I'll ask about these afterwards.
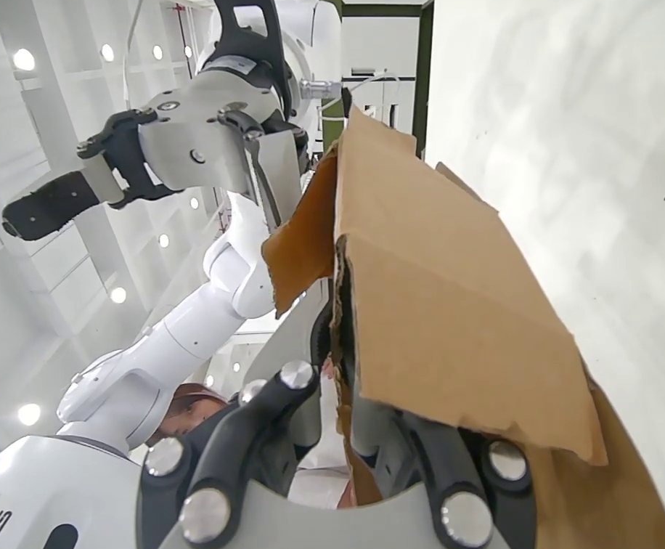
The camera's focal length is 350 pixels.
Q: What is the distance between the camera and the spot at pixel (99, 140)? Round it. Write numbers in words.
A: seventeen centimetres
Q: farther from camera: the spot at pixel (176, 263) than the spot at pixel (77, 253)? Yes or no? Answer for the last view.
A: yes
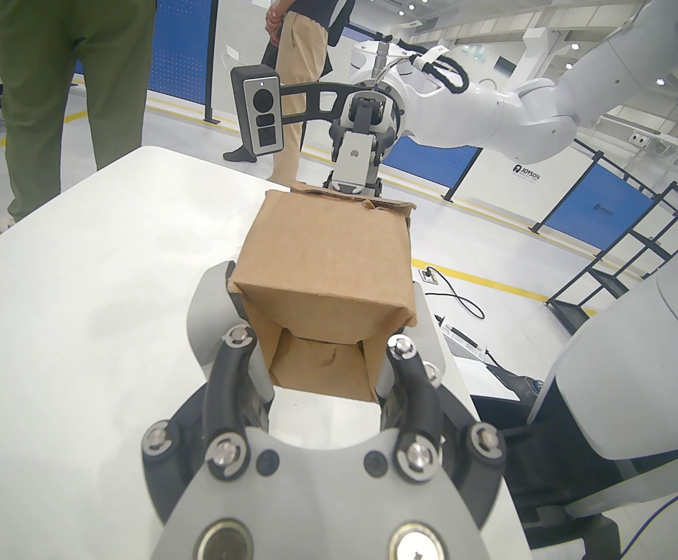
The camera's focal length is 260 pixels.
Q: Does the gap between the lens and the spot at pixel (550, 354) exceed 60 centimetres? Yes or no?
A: yes
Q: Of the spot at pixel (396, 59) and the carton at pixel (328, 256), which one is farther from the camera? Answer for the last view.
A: the spot at pixel (396, 59)
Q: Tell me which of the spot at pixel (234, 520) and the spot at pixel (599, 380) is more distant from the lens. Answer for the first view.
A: the spot at pixel (599, 380)
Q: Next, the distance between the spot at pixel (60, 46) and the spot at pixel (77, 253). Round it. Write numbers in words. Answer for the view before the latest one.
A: two hundred forty-four centimetres
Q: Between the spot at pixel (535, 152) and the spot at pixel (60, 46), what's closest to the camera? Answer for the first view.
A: the spot at pixel (535, 152)
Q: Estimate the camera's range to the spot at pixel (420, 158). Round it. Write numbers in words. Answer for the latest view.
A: two hundred ninety-two centimetres
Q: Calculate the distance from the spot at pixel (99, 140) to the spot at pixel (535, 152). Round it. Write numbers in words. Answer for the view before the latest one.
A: thirty-one centimetres
